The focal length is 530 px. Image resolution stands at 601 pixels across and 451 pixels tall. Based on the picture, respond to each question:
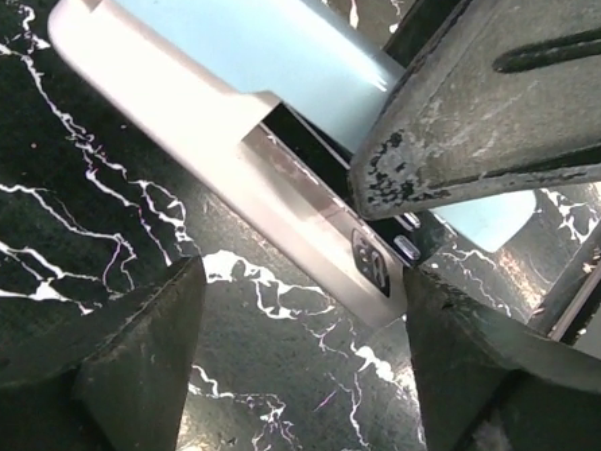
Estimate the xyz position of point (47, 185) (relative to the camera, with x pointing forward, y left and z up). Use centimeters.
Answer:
(21.5, 10.3, 1.7)

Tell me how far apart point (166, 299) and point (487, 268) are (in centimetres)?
25.1

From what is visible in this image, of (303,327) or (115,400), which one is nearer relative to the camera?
(115,400)

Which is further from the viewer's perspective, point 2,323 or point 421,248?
point 2,323

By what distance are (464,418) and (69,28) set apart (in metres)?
0.095

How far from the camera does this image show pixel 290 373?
267 mm

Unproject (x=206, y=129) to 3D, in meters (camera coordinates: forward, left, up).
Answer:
(0.107, 0.019, 0.020)

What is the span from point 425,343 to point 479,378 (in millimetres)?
28

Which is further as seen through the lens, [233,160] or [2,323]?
[2,323]

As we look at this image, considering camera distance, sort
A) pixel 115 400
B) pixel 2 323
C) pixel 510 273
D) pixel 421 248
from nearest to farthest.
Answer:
1. pixel 115 400
2. pixel 421 248
3. pixel 2 323
4. pixel 510 273

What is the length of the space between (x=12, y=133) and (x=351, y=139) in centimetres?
16.4

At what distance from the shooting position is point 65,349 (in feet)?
0.278

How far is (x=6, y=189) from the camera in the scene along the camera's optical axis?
209 mm

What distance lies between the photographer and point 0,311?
0.694 feet

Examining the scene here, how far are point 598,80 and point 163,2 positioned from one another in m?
0.079

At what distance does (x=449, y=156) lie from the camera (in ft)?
0.322

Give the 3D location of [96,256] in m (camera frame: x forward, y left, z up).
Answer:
(0.225, 0.087, -0.013)

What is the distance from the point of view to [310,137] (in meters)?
0.115

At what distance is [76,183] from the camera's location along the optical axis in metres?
0.220

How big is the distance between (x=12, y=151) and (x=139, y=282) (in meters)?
0.074

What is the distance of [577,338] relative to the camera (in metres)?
0.356

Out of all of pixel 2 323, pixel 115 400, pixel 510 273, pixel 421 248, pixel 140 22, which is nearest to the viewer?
pixel 115 400

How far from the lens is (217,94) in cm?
10.4
